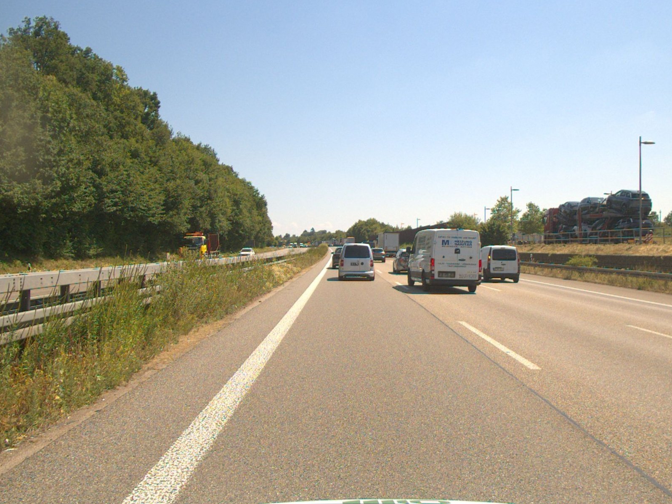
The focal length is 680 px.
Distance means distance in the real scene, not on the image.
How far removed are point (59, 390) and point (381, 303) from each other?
1303cm

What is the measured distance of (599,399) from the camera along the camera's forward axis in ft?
23.7

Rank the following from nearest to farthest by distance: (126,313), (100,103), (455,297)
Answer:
1. (126,313)
2. (455,297)
3. (100,103)

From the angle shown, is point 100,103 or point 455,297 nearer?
point 455,297

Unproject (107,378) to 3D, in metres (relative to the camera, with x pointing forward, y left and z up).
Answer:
(7.80, 2.58, -1.36)

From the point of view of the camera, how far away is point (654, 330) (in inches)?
542

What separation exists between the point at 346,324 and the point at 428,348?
12.2 feet

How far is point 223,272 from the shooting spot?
19.1 metres

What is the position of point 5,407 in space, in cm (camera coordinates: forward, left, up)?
(604, 288, -129)

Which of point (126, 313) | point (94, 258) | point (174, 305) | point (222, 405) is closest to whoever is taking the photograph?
point (222, 405)

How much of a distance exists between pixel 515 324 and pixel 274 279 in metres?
14.8

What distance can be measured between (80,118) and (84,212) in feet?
40.9

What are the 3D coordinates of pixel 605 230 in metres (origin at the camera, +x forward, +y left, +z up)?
(47.41, -19.09, 1.46)

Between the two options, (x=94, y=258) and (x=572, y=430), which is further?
(x=94, y=258)

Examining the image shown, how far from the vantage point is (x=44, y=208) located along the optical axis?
179 feet

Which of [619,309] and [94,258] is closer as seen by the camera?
[619,309]

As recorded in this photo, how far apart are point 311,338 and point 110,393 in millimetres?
4549

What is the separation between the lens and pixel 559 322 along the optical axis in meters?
15.0

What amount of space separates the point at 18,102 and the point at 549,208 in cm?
4827

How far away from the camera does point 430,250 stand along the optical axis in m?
25.1

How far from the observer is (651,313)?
17.7 metres

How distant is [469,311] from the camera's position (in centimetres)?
1754

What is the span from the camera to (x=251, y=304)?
63.4ft
